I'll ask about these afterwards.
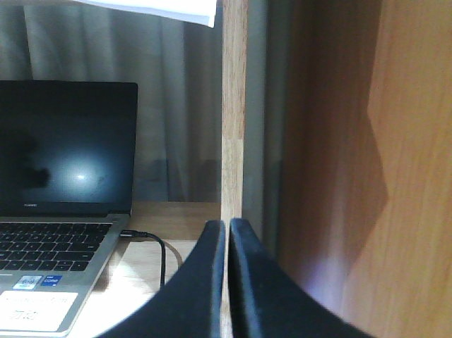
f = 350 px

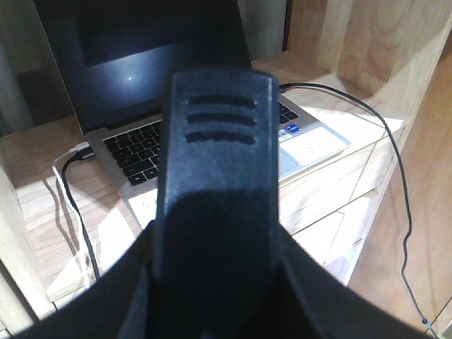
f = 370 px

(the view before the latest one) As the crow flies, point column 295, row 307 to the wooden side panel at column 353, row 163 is 36.0 cm.
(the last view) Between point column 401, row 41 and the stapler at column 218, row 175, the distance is 57.8 cm.
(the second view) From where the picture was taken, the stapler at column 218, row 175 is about 9.4 cm away.
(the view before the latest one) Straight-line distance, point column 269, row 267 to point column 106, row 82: 60.0 cm.
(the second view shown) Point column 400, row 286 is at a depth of 97.5 cm.
